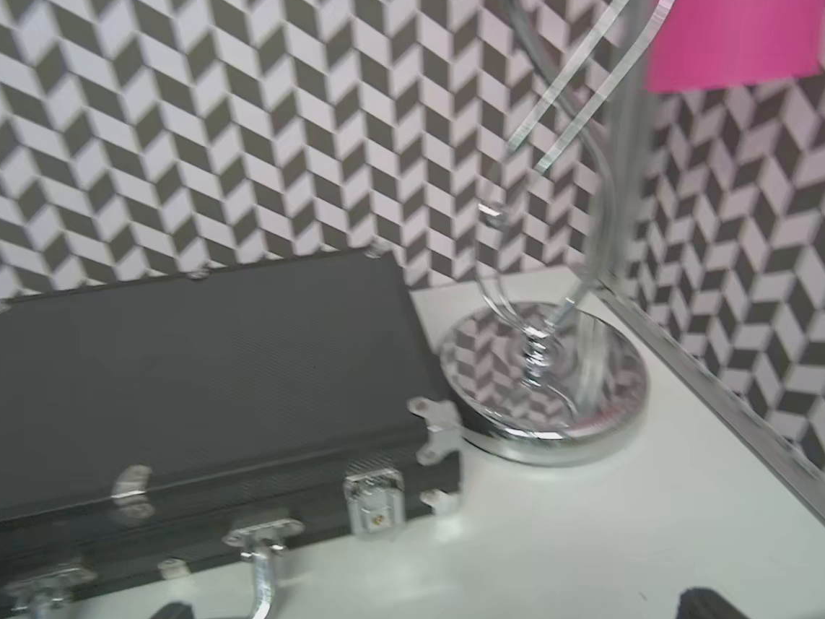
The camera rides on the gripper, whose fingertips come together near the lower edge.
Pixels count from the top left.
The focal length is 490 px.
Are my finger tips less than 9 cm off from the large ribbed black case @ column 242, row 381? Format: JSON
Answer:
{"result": false}
